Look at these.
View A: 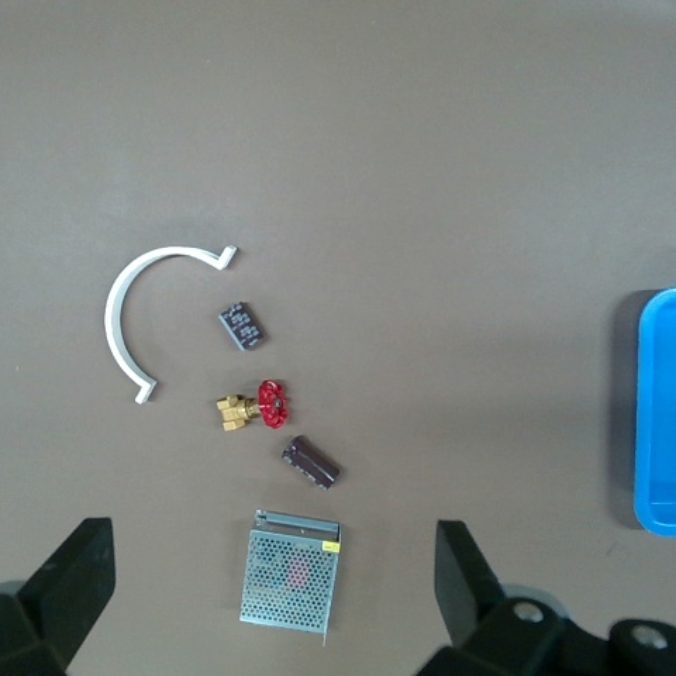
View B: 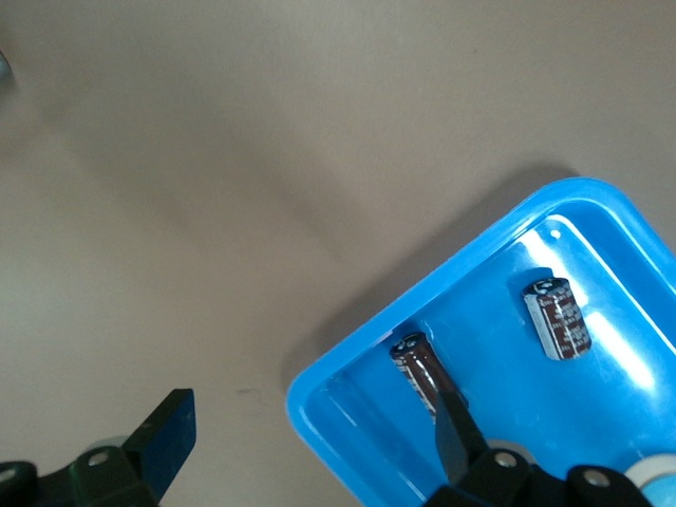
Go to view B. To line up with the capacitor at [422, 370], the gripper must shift right.
